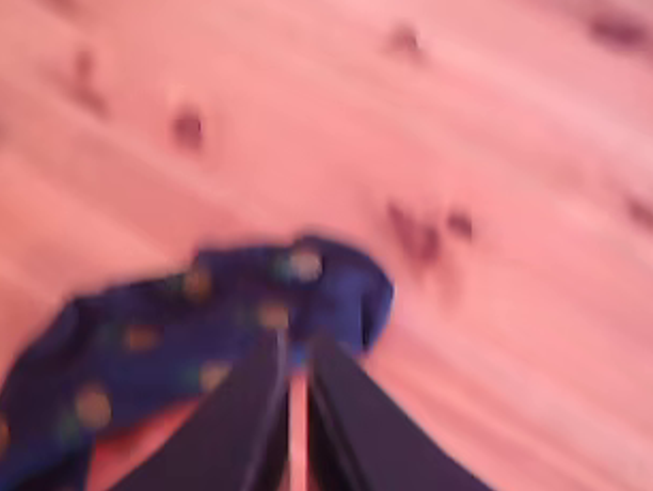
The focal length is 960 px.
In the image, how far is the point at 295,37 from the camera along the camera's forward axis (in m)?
0.551

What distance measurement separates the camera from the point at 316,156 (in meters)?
0.510

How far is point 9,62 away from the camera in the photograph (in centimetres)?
49.9

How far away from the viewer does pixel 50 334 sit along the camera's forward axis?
15.94 inches

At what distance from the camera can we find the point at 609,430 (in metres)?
0.462

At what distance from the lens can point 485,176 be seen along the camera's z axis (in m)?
0.526

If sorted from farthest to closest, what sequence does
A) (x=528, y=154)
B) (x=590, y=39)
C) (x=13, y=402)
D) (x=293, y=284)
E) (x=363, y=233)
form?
(x=590, y=39) → (x=528, y=154) → (x=363, y=233) → (x=293, y=284) → (x=13, y=402)

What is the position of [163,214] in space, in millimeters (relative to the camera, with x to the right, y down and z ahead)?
(-80, -15, 472)

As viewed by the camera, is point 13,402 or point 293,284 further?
point 293,284

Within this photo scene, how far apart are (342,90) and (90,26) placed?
0.145 meters

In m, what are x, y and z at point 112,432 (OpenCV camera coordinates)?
(-0.086, 0.075, 0.393)

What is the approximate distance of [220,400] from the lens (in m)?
0.109

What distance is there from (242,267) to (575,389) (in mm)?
167

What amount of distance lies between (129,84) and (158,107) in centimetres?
2.2

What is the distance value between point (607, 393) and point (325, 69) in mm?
226

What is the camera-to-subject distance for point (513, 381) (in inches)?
18.32

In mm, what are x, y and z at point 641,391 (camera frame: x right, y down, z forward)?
(149, 69, 477)

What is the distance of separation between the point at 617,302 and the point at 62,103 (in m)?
0.302

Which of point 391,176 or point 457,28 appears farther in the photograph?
point 457,28

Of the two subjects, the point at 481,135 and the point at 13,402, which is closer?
the point at 13,402

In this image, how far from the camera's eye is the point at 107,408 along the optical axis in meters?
0.388

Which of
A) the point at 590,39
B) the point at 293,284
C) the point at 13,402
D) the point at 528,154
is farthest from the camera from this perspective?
the point at 590,39

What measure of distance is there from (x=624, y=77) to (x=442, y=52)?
11.3cm
